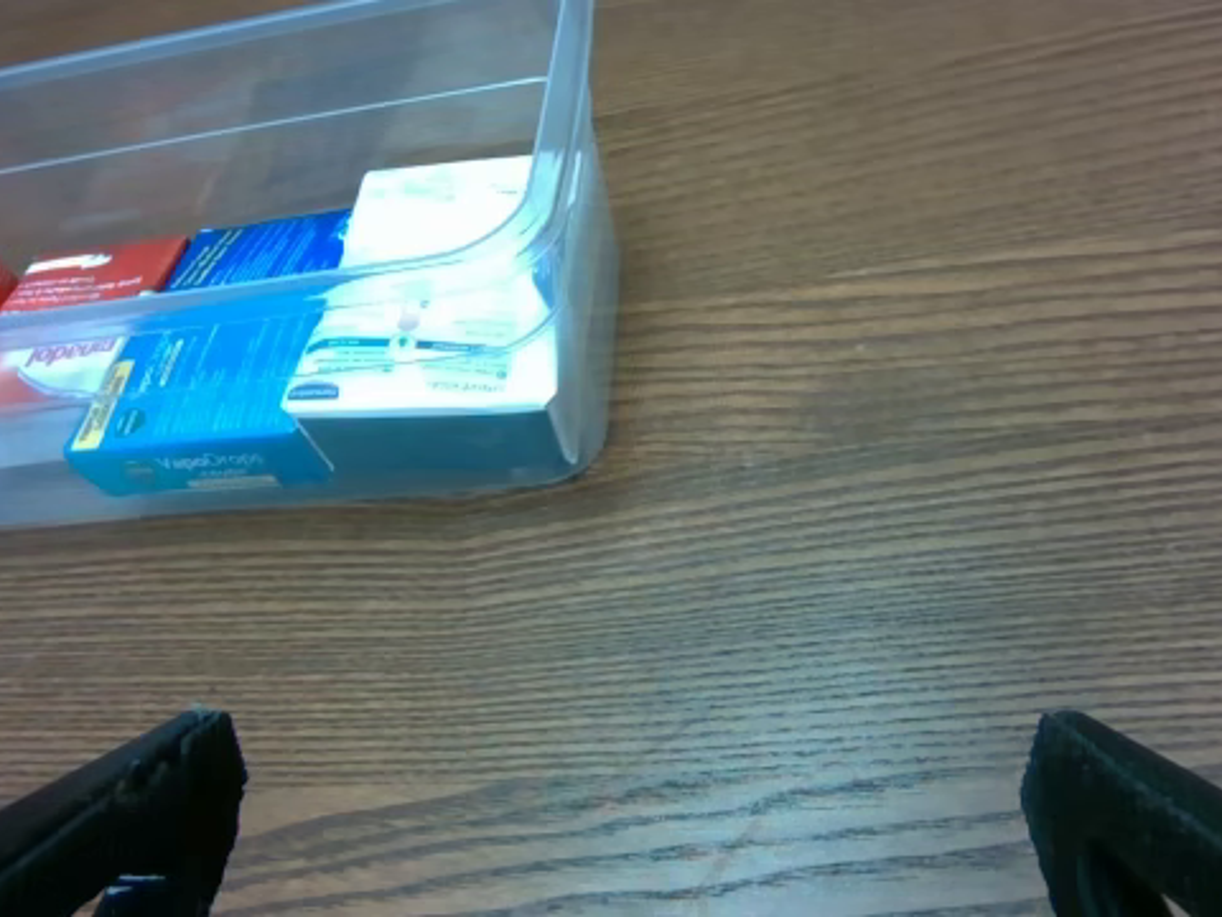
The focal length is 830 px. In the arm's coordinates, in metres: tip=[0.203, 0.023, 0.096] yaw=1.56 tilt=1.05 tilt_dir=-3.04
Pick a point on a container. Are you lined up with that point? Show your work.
Container: pixel (225, 126)
Where the gripper would land if lowered vertically: (714, 888)
Error right in the picture ≈ -0.157 m
Error up in the picture ≈ 0.238 m
Picture right, in the arm's axes = (cos(yaw), sin(yaw)) = (cos(1.56), sin(1.56)) = (0.011, 1.000)
Picture up, in the arm's axes = (-sin(yaw), cos(yaw)) = (-1.000, 0.011)
Move = error right * picture right + error up * picture up = -0.157 * (0.011, 1.000) + 0.238 * (-1.000, 0.011) = (-0.240, -0.154) m
Target = tip + move = (0.203, 0.023) + (-0.240, -0.154) = (-0.037, -0.131) m
Length of the move = sqrt((-0.240)^2 + (-0.154)^2) = 0.285 m
Lined up (within 0.02 m)? 0.285 >= 0.02, so no
